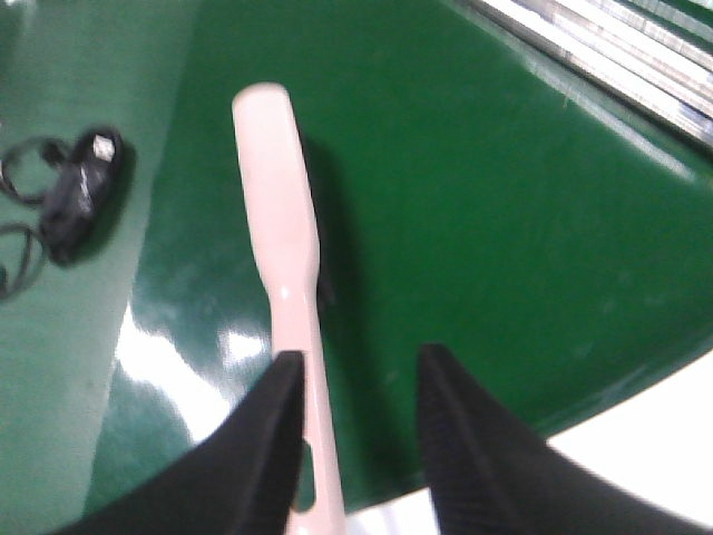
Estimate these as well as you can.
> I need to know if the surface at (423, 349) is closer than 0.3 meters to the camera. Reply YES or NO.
YES
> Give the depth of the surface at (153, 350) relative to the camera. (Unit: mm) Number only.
333
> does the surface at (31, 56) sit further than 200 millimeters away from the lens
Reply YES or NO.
YES
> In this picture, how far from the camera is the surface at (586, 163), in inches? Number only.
14.2
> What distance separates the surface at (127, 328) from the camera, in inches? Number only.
13.4
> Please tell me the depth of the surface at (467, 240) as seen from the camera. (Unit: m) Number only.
0.343
